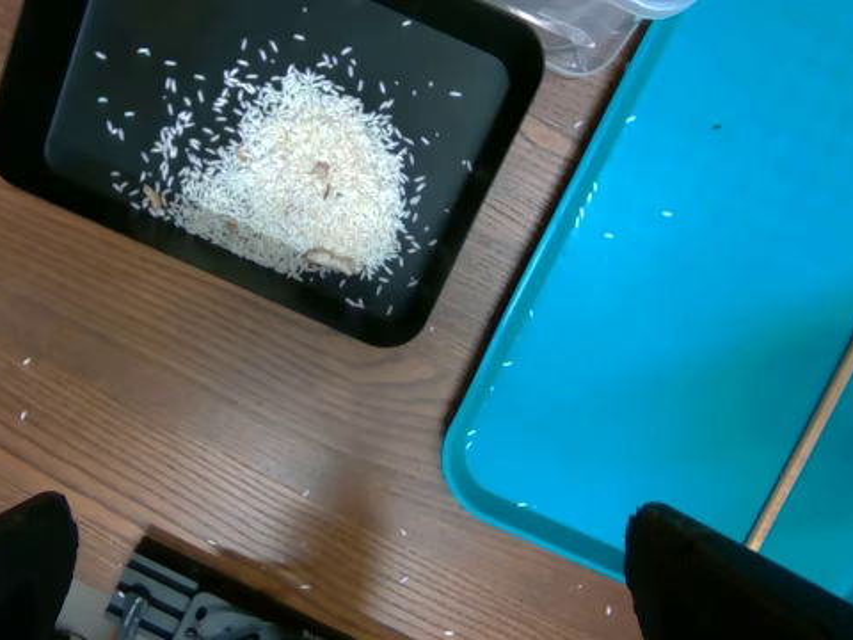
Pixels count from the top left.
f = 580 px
What is the black tray at [464, 47]'s position relative to the fingertips, in the tool frame? -> 62 millimeters to the right, then 69 millimeters up, then 290 millimeters forward
fingers to the teal tray at [736, 210] how far -> About 339 millimeters
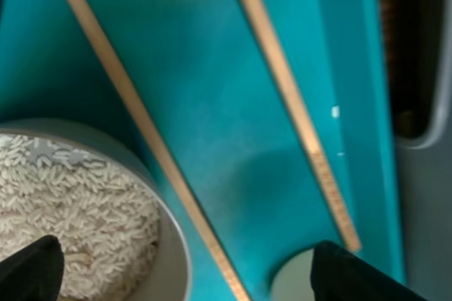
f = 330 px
What is the teal tray at [162, 0]'s position relative to the fingertips, in the tool frame? -> 10 millimeters to the left, then 65 millimeters up, then 68 millimeters forward
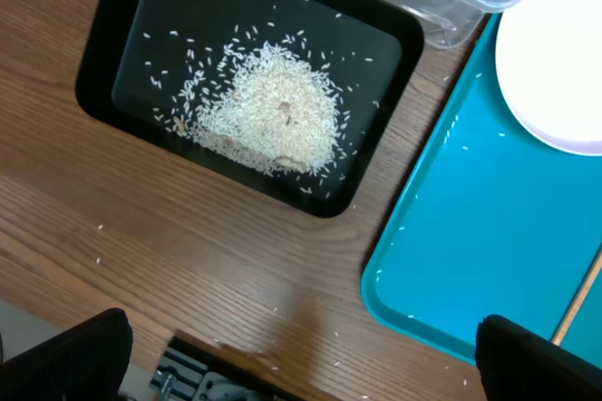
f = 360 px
What is the black tray at [375, 31]'s position relative to the fingertips, in the tool frame? -> 63 millimeters to the right, then 67 millimeters up, then 290 millimeters forward
